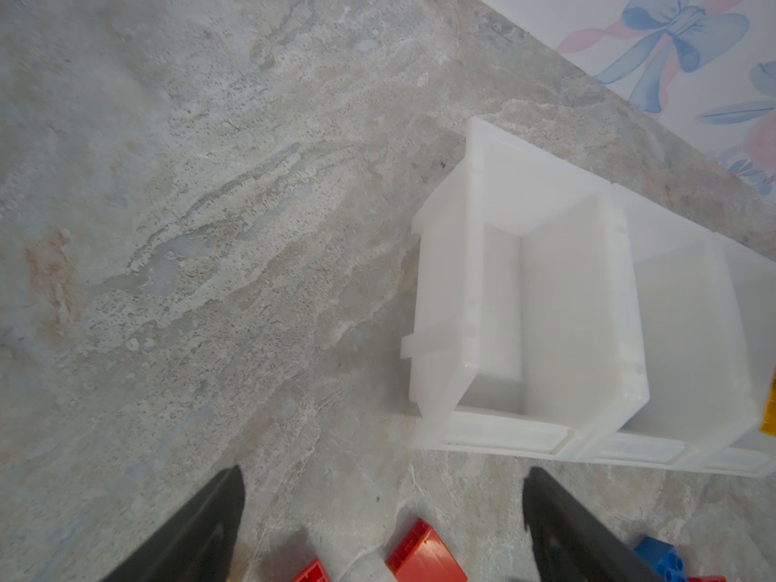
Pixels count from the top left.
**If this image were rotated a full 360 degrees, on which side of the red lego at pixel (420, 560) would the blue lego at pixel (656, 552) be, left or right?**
Right.

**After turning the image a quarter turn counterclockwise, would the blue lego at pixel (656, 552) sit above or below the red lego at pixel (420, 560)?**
Above.

